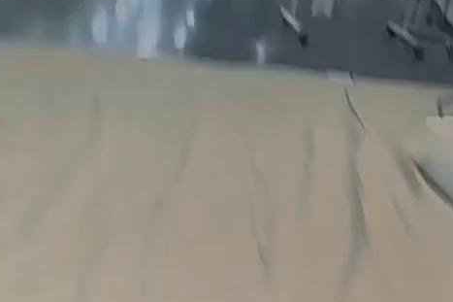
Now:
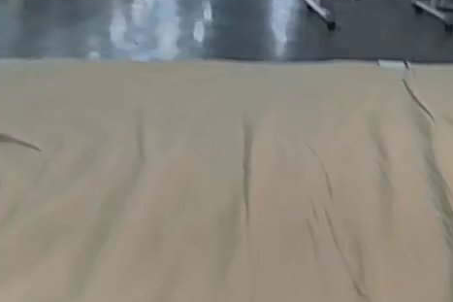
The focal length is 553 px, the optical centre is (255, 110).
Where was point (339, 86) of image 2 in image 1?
[285, 91]
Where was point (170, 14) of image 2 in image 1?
[153, 14]
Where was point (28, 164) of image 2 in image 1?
out of view
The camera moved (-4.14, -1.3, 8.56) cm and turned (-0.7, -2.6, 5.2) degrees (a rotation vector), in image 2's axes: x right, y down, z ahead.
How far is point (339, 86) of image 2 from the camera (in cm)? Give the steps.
Same point in image 1: (285, 91)
Lens distortion: small
Corrected for the turn = (285, 91) rotated by (0.7, 2.6, -5.2) degrees = (308, 80)
Shift in x = 308 - 339 = -31 px
Pixels from centre = 308 - 255 = 53 px
Depth = (focal length * move right - pixels from centre * move ahead) / shift = (553 * (-4.14) - 53 * 8.56) / (-31) = (-2289.42 - 453.68) / (-31) = -2743.1 / (-31) = 88.5 cm
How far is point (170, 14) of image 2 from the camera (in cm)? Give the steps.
Same point in image 1: (153, 14)
Lens distortion: small
Corrected for the turn = (153, 14) rotated by (0.7, 2.6, -5.2) degrees = (170, 16)
Shift in y = 16 - 14 = 2 px, too small to triangulate
Estimated depth ~ 330.7 cm
